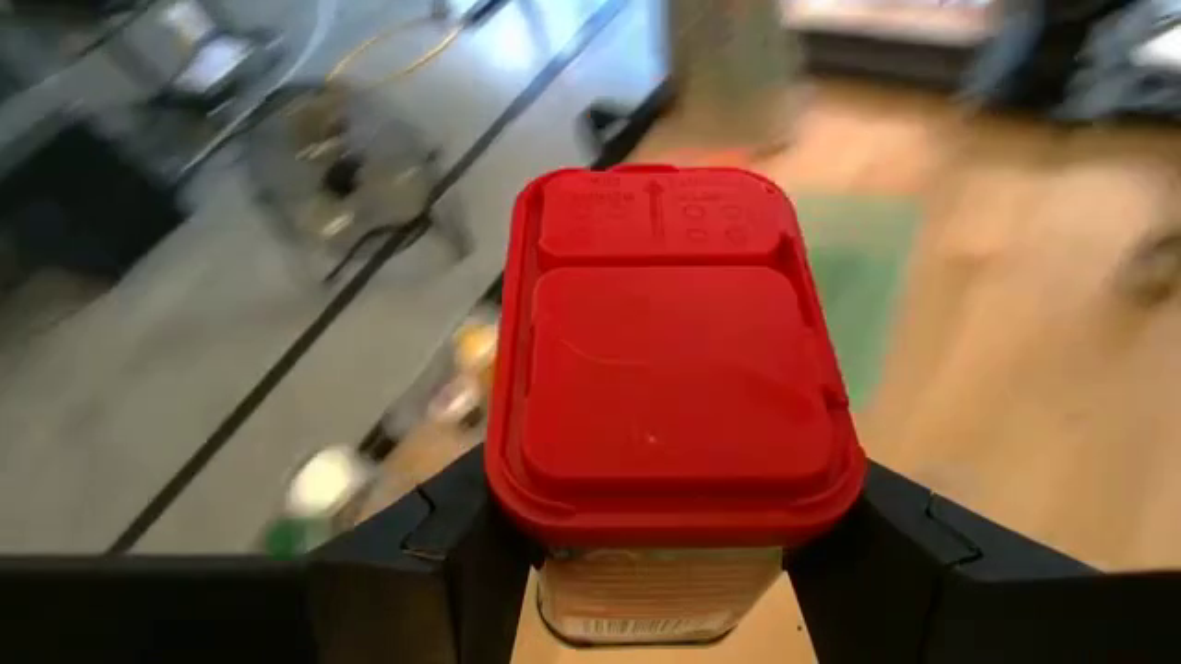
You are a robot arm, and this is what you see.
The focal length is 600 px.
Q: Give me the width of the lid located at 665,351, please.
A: 4.6 centimeters
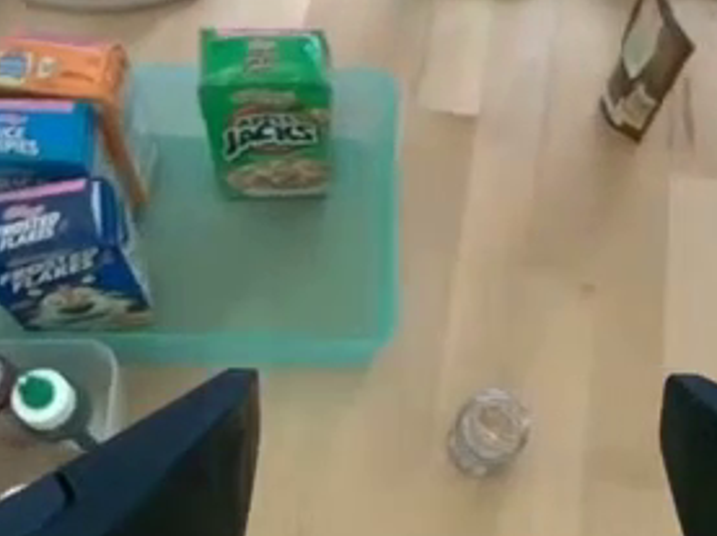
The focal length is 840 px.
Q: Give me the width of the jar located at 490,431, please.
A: 3.9 centimeters
